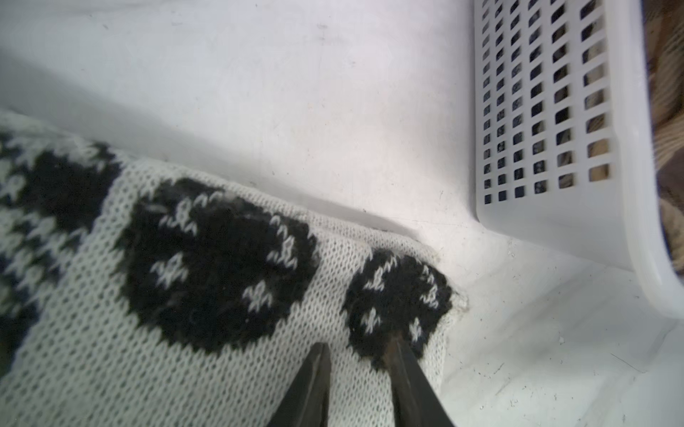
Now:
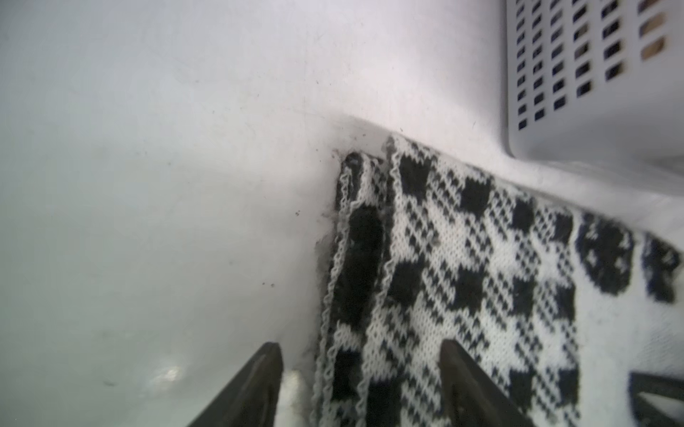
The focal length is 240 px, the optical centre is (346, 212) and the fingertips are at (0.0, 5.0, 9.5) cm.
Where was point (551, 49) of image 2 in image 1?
[513, 135]
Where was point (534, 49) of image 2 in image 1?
[498, 127]
